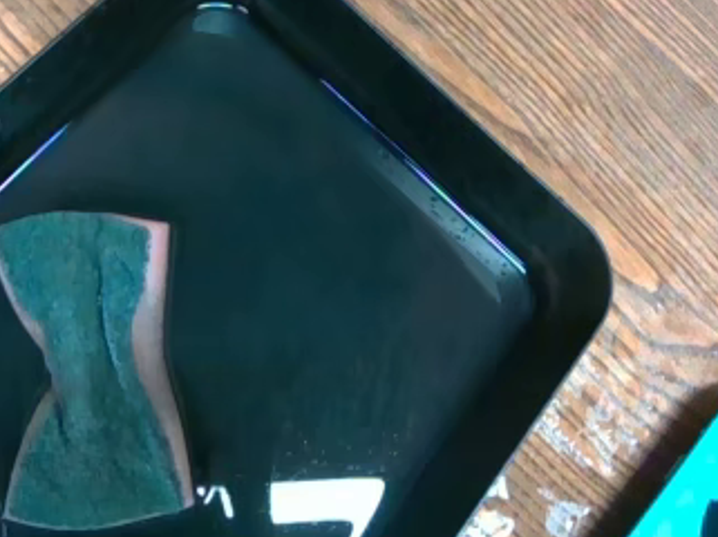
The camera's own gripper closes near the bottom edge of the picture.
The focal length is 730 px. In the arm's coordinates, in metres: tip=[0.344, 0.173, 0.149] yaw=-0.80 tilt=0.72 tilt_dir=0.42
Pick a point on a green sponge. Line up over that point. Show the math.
Green sponge: pixel (97, 374)
Spot straight below the gripper: (221, 455)
Error right in the image ≈ -0.039 m
Error up in the image ≈ 0.024 m
Image right, in the arm's axes = (cos(yaw), sin(yaw)) = (cos(-0.80), sin(-0.80)) = (0.697, -0.717)
Image up, in the arm's axes = (-sin(yaw), cos(yaw)) = (0.717, 0.697)
Move = error right × image right + error up × image up = -0.039 × (0.697, -0.717) + 0.024 × (0.717, 0.697) = (-0.010, 0.045) m
New position = tip + move = (0.344, 0.173) + (-0.010, 0.045) = (0.334, 0.218) m
Distance to move = √((-0.010)² + 0.045²) = 0.046 m
Already lined up (within 0.02 m)? 0.046 ≥ 0.02, so no
